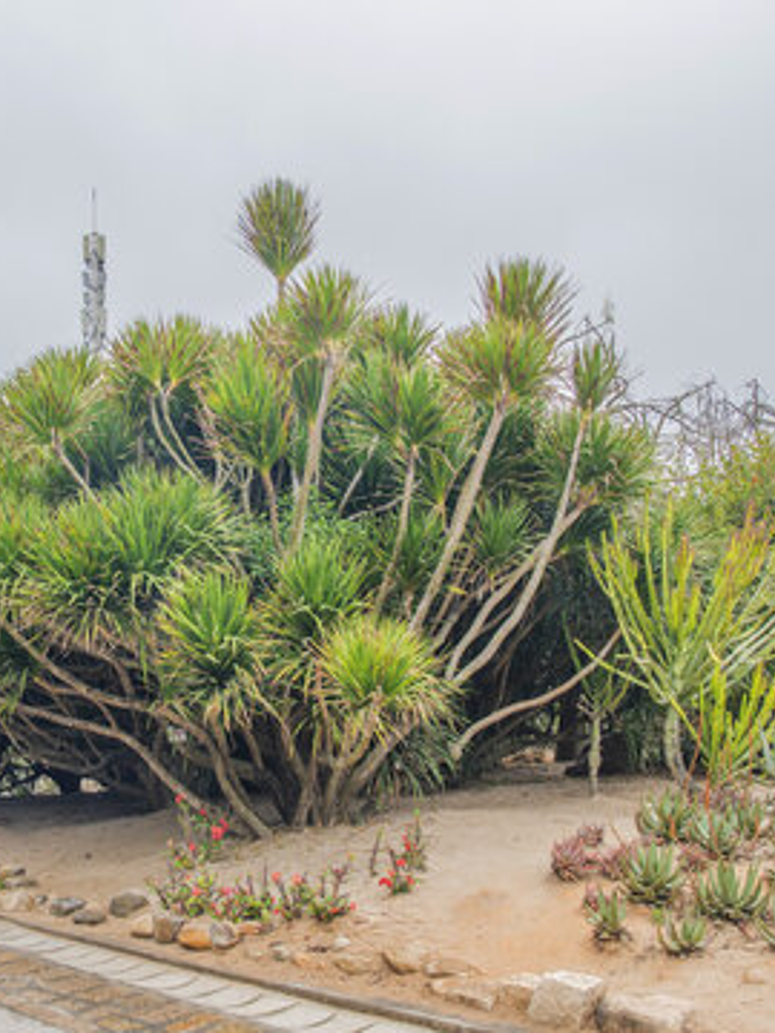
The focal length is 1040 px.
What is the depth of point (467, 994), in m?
5.176
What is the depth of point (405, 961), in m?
5.621
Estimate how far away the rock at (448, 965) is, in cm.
546.5
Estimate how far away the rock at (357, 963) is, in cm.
575.8
